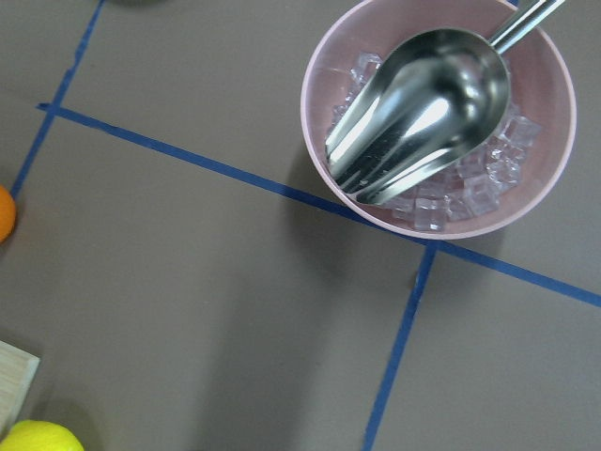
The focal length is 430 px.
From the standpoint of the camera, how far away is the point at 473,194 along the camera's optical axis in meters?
0.355

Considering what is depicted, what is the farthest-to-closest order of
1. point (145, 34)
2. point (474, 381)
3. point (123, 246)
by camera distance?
point (145, 34), point (123, 246), point (474, 381)

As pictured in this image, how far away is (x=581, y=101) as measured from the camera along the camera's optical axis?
413 millimetres

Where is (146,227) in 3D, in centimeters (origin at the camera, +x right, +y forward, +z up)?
(-15.1, 42.3, -0.4)

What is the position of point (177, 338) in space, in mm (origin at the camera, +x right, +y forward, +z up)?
(-116, 405, -107)

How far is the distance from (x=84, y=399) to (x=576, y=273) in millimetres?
464

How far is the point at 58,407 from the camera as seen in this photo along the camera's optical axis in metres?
0.403

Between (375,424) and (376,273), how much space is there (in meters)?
0.131

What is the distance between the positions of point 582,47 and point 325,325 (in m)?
0.367

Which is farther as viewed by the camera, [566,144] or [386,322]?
[386,322]

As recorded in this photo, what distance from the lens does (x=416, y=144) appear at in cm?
34.3

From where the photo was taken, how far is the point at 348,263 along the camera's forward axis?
1.328 ft

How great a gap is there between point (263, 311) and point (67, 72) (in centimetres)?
32.4

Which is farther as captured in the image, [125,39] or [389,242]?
[125,39]

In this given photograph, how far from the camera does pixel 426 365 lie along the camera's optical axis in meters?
0.386

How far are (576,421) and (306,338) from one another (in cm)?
24.2

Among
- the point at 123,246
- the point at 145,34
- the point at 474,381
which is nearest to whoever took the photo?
the point at 474,381

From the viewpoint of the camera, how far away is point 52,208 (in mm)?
433

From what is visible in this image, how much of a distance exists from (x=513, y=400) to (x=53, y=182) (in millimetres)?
479

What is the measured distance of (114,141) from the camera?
0.440 m

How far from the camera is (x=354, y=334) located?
0.395 m

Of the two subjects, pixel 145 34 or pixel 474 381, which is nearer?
pixel 474 381

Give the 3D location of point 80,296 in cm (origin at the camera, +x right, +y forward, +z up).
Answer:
(-21.3, 41.7, -7.0)
